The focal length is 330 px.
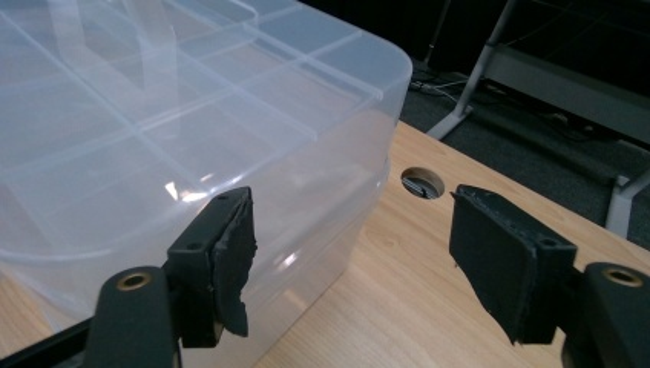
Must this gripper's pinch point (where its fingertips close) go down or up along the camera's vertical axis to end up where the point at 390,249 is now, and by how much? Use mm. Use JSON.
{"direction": "down", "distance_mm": 52}

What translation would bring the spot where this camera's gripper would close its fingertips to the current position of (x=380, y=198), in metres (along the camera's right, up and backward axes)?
(0.049, -0.008, -0.231)

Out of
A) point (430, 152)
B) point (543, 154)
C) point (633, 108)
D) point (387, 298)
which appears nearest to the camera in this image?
point (387, 298)

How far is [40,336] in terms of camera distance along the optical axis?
0.218 metres

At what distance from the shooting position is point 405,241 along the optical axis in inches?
12.17

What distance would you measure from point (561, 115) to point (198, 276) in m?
2.155

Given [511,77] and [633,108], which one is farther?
[511,77]

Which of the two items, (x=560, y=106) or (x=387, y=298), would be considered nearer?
(x=387, y=298)

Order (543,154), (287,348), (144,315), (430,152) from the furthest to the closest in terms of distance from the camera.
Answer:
(543,154) → (430,152) → (287,348) → (144,315)

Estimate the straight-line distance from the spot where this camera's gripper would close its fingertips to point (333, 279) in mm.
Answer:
168

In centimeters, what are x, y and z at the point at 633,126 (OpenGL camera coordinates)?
(117.4, 21.8, -125.6)

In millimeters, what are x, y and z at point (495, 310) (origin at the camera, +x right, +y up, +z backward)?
(40, -30, -78)

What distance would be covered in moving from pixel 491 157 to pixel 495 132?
0.698ft

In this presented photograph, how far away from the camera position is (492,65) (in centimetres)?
145.4

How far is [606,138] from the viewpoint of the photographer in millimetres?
1666

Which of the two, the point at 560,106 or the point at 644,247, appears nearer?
the point at 644,247

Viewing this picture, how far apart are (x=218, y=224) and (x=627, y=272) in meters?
0.082

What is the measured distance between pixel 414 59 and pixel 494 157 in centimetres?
87.6

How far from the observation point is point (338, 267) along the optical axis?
10.11 inches

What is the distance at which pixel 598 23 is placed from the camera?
1378mm

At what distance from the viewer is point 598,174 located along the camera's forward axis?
4.945 ft

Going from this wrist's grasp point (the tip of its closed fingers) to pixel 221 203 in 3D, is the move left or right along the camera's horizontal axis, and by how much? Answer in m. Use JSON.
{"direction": "left", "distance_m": 0.036}

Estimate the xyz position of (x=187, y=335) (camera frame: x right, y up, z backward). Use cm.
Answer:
(-2.9, -3.2, -7.1)

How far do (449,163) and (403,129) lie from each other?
0.249 feet

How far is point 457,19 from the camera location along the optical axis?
5.831ft

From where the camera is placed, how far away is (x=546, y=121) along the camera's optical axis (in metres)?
1.766

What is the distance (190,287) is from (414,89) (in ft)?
6.270
